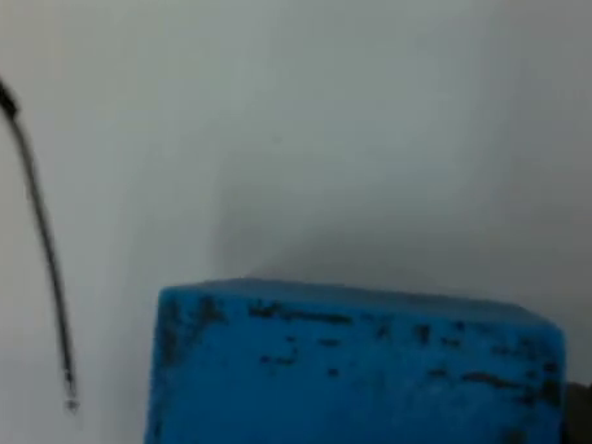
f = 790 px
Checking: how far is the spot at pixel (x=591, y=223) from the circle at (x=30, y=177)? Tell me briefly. Around 112 millimetres, point to point.
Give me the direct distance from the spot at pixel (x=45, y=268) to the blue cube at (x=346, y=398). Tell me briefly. approx 86 millimetres
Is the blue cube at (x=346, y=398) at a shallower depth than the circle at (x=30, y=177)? Yes
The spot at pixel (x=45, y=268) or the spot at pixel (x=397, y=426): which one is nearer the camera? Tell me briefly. Should be the spot at pixel (x=397, y=426).
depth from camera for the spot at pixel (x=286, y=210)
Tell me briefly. Estimated at 157 millimetres.
